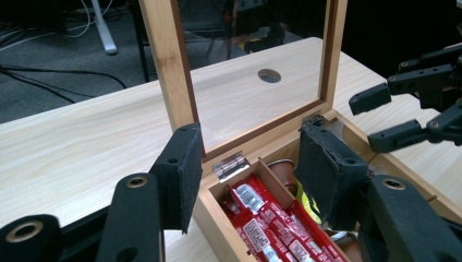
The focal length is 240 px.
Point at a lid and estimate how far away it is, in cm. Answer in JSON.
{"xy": [245, 94], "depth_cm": 24.0}
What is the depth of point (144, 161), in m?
0.33
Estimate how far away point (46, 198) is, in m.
0.28
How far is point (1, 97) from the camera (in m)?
1.18
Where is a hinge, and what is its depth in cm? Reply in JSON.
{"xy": [228, 167], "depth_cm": 24.9}
